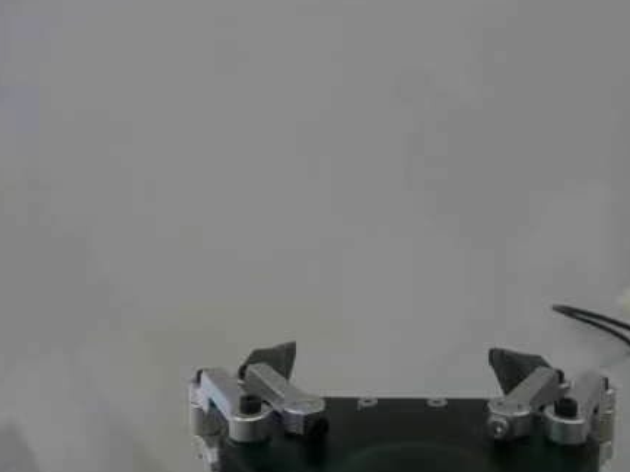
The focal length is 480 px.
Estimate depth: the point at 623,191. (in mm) 624 mm
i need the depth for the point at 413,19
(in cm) 63.3 cm
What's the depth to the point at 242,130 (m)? 0.658 m
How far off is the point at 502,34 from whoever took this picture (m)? 0.622 m
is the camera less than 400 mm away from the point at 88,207 no
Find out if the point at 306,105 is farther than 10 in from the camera yes
